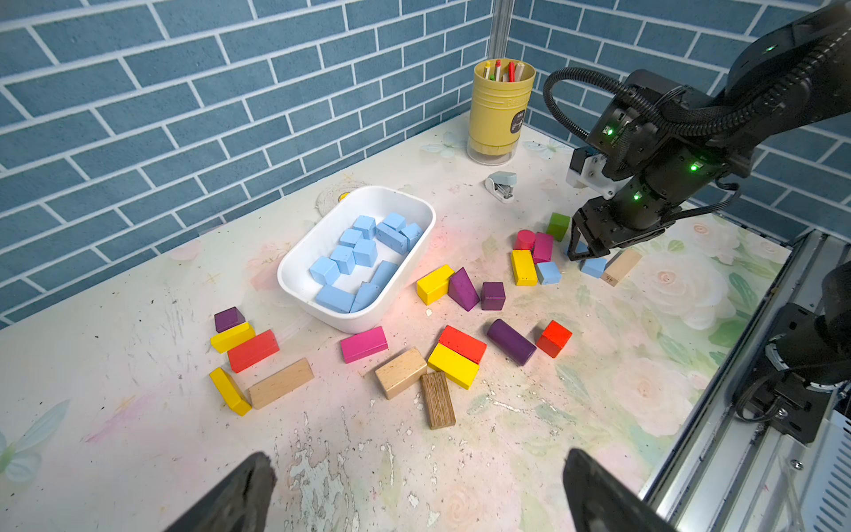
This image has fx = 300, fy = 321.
* **the yellow rectangular brick at (459, 368) distance (gripper tips):** 11.2 inches
* **fingertip-nearest of the blue block at (323, 270), the purple wooden cylinder at (518, 348):** the purple wooden cylinder
